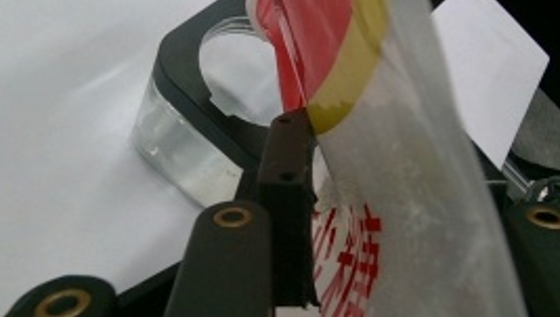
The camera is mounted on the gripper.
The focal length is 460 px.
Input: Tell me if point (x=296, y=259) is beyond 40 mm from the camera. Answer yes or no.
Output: Yes
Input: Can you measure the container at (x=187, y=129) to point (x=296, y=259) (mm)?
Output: Approximately 122 mm
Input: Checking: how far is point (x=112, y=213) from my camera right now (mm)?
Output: Approximately 235 mm
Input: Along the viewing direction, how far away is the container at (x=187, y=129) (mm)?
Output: Approximately 197 mm
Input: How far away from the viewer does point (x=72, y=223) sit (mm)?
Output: Approximately 227 mm
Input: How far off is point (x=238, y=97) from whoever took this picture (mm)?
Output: Approximately 290 mm
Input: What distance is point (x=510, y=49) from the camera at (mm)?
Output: Approximately 429 mm
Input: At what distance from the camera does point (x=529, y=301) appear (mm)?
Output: Approximately 63 mm
